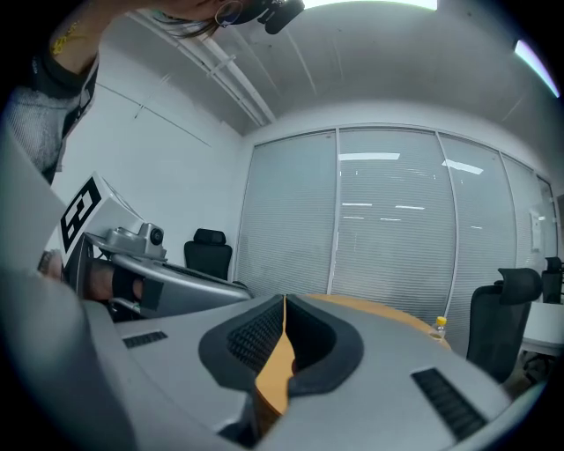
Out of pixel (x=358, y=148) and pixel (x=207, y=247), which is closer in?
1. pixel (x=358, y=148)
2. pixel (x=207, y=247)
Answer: 1
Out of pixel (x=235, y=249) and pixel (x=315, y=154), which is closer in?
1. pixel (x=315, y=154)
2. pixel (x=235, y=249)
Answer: 1
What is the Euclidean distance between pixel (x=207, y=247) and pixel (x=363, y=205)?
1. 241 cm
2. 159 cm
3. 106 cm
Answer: 2
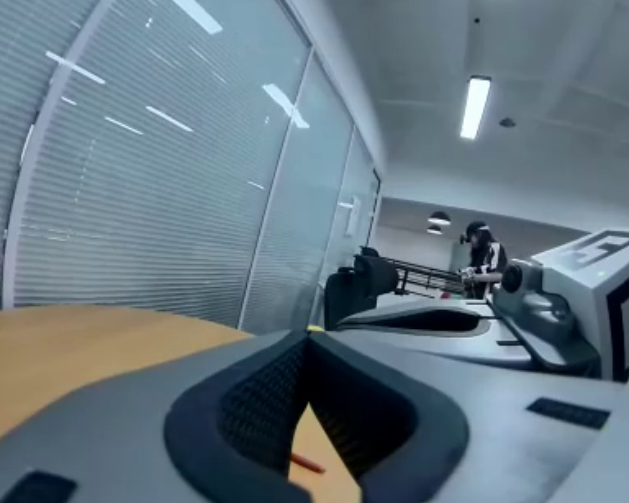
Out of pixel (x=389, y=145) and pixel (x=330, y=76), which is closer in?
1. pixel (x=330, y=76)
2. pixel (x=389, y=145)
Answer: 1
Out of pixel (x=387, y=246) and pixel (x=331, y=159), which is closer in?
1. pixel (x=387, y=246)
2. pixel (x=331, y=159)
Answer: 2
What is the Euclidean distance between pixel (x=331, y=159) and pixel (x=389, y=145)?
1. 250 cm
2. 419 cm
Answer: 1
